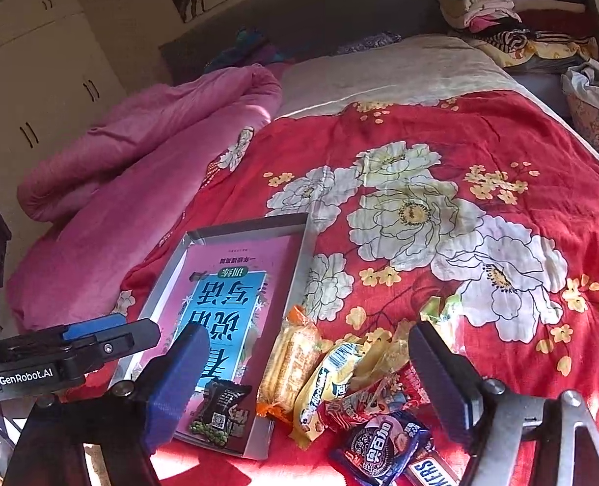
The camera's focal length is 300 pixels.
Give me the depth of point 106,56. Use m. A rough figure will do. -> 2.09m.
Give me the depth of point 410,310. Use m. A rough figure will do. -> 0.26m.
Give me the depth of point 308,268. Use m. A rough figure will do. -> 0.37m.
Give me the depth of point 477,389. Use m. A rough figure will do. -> 0.07m.
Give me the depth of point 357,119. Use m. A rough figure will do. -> 0.62m.
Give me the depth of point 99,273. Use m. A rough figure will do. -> 0.45m.
